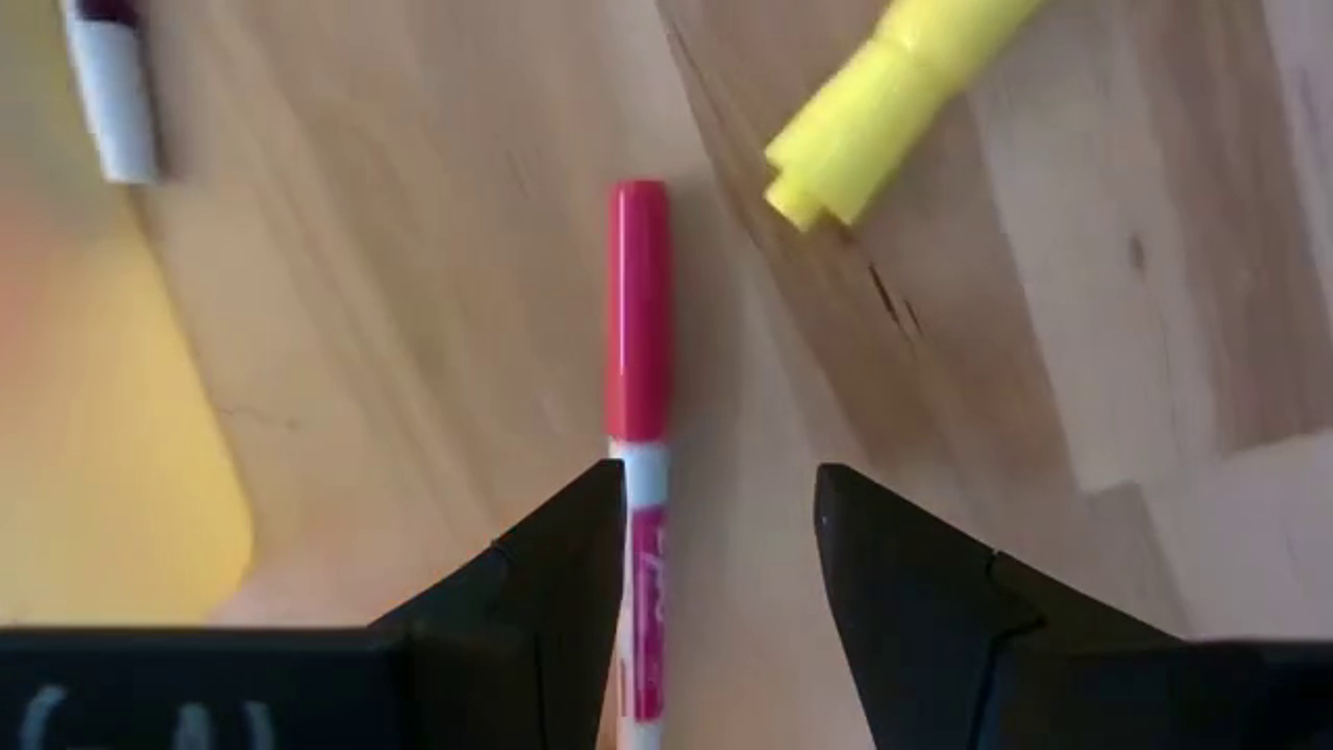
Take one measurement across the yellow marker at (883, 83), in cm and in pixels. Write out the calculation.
Physical size: about 1.5 cm
Edges: (854, 58), (928, 121)
Apparent size = sqrt((928 - 854)^2 + (121 - 58)^2) = 97 px
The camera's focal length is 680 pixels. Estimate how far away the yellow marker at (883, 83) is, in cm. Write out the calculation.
Depth = focal length * physical size / apparent size = 680 * 1.5 / 97 = 10.5 cm
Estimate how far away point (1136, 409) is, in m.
0.12
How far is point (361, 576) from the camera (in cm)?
14.8
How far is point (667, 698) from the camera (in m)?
0.14
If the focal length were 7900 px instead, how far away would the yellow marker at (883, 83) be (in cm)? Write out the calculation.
Depth = focal length * physical size / apparent size = 7900 * 1.5 / 97 = 122.2 cm
